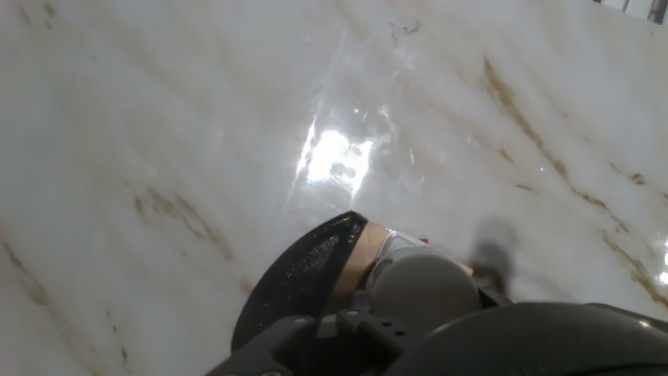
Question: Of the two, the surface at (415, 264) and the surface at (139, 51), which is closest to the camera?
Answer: the surface at (415, 264)

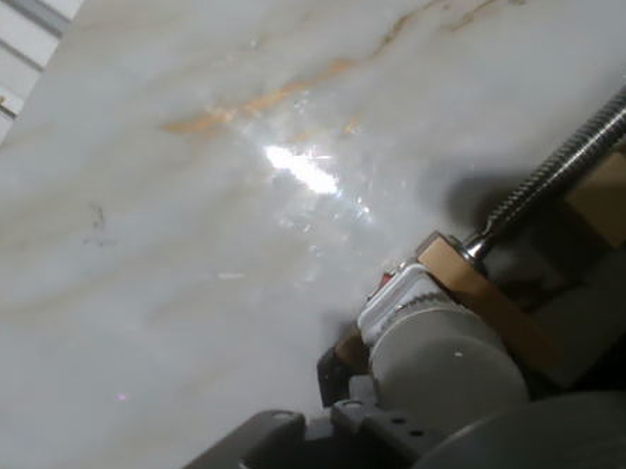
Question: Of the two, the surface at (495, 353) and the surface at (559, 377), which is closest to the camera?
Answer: the surface at (495, 353)

